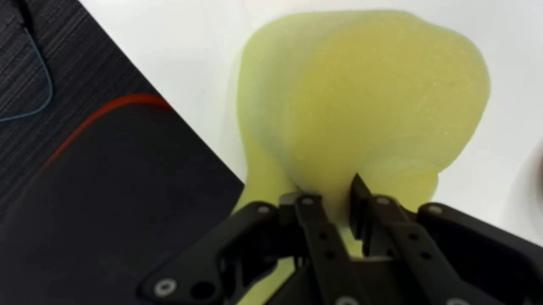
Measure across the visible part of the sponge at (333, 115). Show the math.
Real size ≈ 12.5 cm
Edges: (236, 77), (451, 162)
Size in the image = sqrt((451 - 236)^2 + (162 - 77)^2) = 231 px
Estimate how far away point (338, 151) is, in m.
0.13
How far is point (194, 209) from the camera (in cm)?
55.0
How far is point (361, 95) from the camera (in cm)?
12.9
